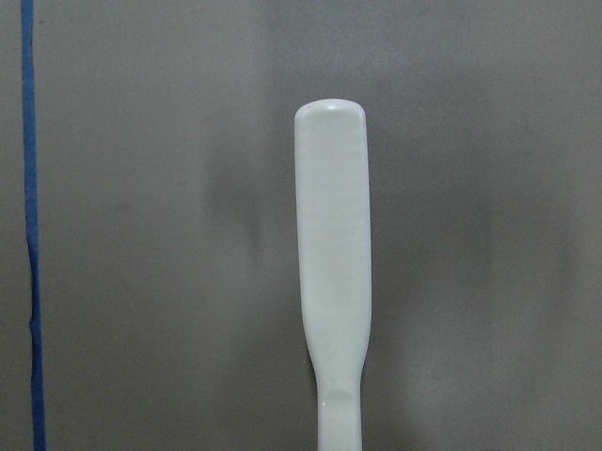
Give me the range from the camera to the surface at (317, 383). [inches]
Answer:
10.7 in
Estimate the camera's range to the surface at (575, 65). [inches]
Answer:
10.6 in
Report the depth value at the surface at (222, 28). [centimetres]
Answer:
29.5 cm
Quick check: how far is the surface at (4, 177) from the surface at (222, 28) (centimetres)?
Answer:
19.5 cm
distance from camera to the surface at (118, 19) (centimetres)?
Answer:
30.3 cm
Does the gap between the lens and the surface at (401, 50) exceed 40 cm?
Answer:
no
